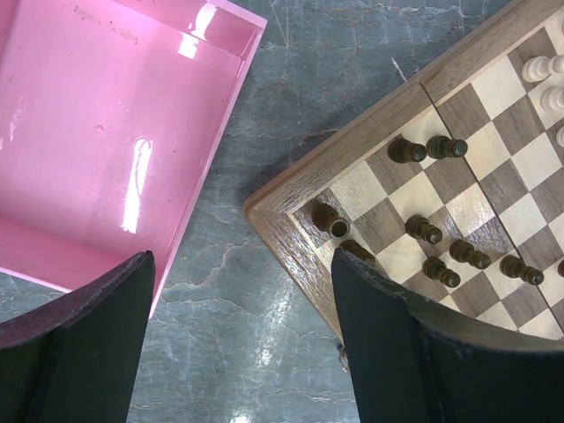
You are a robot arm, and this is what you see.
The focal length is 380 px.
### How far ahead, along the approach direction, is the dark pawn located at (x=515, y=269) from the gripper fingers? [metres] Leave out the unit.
0.058

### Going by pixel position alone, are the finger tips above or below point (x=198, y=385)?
above

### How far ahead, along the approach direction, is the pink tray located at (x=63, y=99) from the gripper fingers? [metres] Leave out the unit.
0.133

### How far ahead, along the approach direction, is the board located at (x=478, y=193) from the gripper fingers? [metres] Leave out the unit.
0.098

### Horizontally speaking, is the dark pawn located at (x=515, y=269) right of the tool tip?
yes

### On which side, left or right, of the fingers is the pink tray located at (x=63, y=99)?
left

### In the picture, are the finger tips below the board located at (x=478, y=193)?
yes

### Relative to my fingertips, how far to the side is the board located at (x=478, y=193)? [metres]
0.165 right

